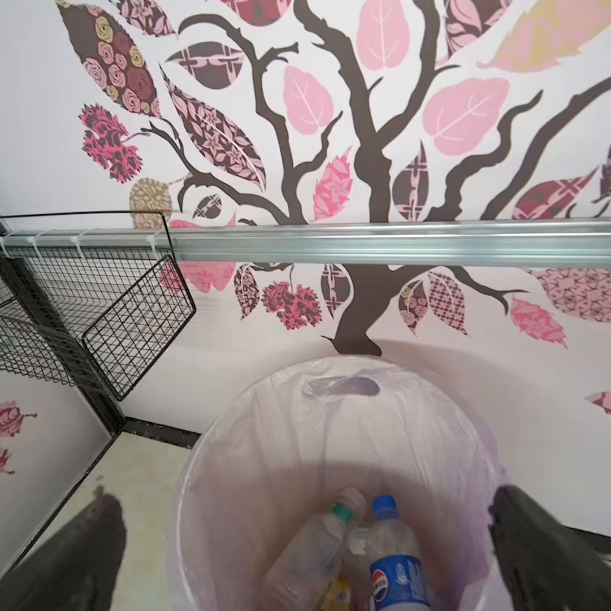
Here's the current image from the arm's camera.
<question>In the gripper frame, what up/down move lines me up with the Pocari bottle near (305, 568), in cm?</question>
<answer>39.8 centimeters down</answer>
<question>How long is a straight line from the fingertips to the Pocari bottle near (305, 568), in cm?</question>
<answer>around 44.9 centimeters</answer>
